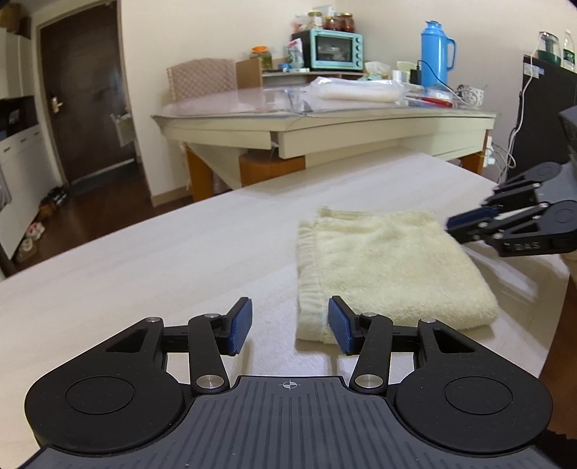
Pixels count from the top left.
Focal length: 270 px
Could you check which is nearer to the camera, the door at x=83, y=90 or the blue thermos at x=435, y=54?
That's the blue thermos.
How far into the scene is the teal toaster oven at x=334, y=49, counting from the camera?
I'd say 150.6 centimetres.
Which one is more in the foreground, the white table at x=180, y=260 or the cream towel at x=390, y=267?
The cream towel, I think.
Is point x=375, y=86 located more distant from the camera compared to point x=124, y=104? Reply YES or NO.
NO
